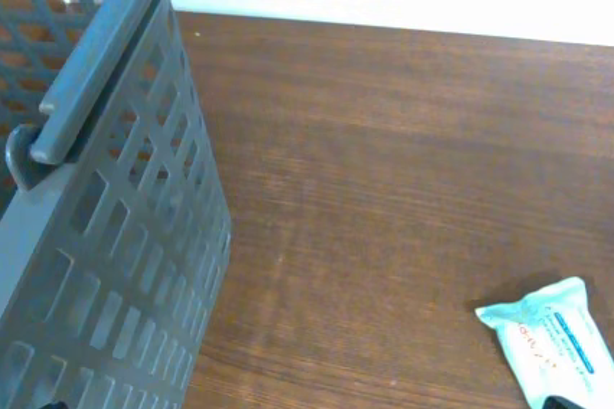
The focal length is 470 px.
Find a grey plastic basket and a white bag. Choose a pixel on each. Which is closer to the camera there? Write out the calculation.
Grey plastic basket: pixel (72, 329), depth: about 19.3 cm
White bag: pixel (549, 337), depth: about 34.7 cm
Depths: 19.3 < 34.7
Closer: grey plastic basket
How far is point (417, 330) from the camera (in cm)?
39.2
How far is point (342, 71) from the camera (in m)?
0.53
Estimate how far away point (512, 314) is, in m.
0.37
